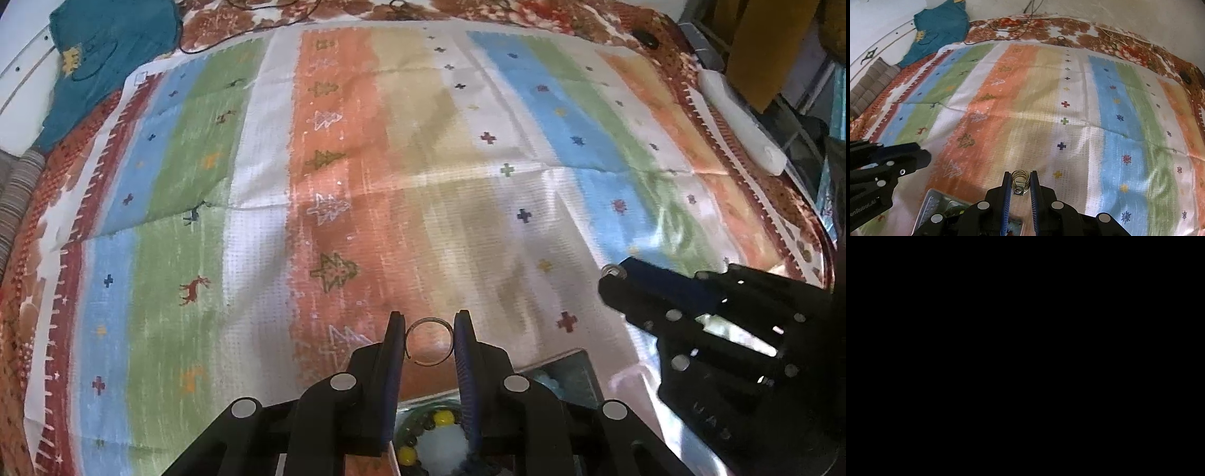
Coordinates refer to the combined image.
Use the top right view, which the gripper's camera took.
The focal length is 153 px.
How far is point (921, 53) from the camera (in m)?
0.590
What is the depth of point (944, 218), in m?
0.065
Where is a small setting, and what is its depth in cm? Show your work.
Pixel: (1019, 182)
Opposite edges: (1020, 169), (1020, 195)
Size in the image = 195 - 169 = 26 px
Real size ~ 2.2 cm
Depth = focal length * real size / size in the image = 153 * 2.2 / 26 = 12.9 cm
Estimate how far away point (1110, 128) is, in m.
0.295
